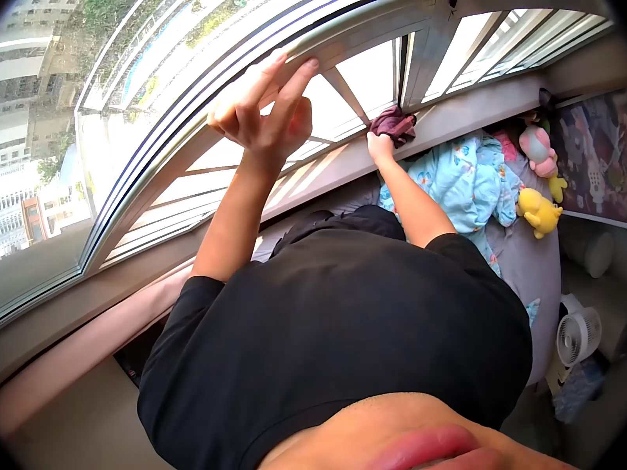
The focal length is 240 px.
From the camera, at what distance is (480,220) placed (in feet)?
2.350

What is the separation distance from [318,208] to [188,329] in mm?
871

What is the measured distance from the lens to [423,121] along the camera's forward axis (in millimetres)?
644

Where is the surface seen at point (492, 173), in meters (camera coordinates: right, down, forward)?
(0.611, -0.204, 0.639)

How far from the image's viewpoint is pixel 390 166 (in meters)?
0.560

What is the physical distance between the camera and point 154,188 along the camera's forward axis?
30.9 cm

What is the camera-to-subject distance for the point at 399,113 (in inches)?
23.35

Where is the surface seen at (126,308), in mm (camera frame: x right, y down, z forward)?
(-685, 275, 662)

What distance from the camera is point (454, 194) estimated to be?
0.754m

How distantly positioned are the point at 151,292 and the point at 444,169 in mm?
1168

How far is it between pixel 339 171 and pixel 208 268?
595 millimetres

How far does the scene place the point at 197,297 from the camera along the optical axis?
1.084 ft

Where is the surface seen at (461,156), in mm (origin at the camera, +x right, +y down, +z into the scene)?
(506, -266, 683)

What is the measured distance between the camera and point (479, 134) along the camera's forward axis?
698 mm

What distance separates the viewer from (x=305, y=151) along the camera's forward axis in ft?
2.449
